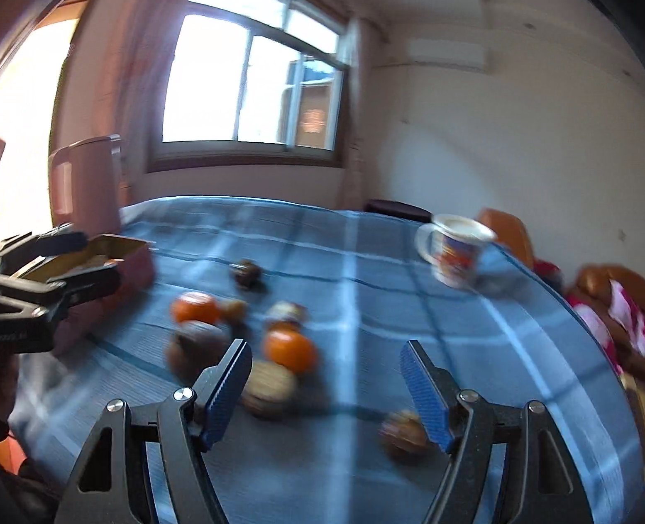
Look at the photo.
Operator: How far off is the point at <455, 88> from whoever took this picture (centimetres)? No need to be exact. Leave out the unit.
Robot: 177
Operator: Seen from the camera, which is farther off, the point at <228, 174> or the brown fruit at <405, 436>?
Robot: point at <228, 174>
Operator: Is the orange at <291, 351> in excess of 8 cm from the lens? (yes/no)
Robot: Yes
